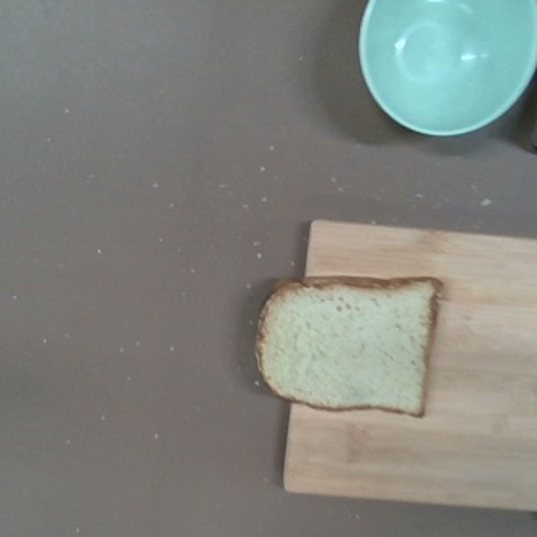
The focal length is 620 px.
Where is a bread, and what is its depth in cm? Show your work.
Location: (344, 343)
Edge pixels: (258, 335), (430, 347)
Size in the image = √((430 − 258)² + (347 − 335)²) = 172 px
Actual size ≈ 13.7 cm
Distance from the camera = focal length × actual size / size in the image = 620 × 13.7 / 172 = 49.4 cm
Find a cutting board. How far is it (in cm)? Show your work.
Location: (487, 441)
Edge pixels: (490, 506), (514, 239)
Size in the image = √((514 − 490)² + (506 − 239)²) = 268 px
Actual size ≈ 23.7 cm
Distance from the camera = focal length × actual size / size in the image = 620 × 23.7 / 268 = 54.8 cm
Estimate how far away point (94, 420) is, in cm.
55.5
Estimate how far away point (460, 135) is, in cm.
48.1
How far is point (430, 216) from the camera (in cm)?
50.0
